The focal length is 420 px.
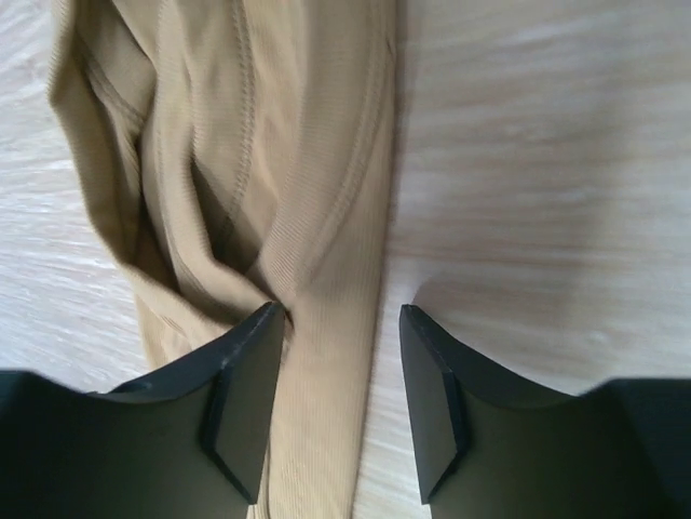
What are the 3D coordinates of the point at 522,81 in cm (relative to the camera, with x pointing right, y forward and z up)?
(4.4, 10.6, 4.5)

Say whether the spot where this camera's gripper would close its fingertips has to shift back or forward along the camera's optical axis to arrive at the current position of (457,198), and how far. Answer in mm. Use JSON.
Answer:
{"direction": "back", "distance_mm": 23}

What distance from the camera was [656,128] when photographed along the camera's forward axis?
0.10m

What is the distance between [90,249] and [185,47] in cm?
18.2

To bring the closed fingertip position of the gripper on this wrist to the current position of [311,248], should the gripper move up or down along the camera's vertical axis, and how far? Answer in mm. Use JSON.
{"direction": "up", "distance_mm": 22}

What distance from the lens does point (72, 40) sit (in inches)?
6.07

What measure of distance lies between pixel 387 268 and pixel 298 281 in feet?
0.11

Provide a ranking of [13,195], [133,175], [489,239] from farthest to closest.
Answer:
[13,195] → [133,175] → [489,239]

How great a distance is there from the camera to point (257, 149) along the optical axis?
15.9cm

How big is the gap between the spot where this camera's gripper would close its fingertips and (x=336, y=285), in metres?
0.01

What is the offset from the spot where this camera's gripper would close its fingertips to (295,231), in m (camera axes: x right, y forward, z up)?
(-0.016, 0.005, 0.028)

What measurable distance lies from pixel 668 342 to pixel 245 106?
5.89 inches

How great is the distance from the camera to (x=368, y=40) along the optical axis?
0.12 metres

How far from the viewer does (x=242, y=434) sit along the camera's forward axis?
0.09 meters

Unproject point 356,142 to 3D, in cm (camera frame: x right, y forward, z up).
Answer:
(0.3, 13.2, 3.7)

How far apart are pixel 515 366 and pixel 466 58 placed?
0.09m

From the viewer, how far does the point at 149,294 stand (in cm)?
18.5

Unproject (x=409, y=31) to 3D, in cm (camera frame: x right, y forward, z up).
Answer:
(1.7, 11.7, 6.3)

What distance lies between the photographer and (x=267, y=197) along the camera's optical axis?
0.17 m

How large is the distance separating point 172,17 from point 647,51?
0.464ft

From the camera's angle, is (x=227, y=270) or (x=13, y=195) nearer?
(x=227, y=270)

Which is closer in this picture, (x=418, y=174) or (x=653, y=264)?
(x=653, y=264)

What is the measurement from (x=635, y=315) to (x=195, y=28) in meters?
0.16

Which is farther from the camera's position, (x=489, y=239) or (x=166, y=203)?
(x=166, y=203)

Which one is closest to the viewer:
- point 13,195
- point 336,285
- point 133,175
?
point 336,285

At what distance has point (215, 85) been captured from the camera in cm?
14.9

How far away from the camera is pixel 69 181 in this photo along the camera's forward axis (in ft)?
0.84
